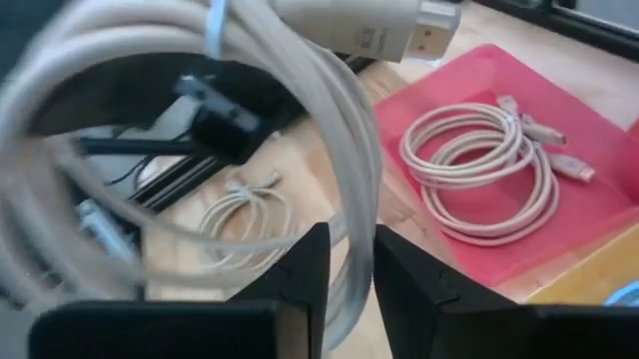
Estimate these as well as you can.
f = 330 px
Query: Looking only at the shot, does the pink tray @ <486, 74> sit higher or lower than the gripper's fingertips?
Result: higher
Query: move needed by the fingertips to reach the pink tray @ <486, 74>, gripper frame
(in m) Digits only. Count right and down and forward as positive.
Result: [0.208, -0.039, 0.352]
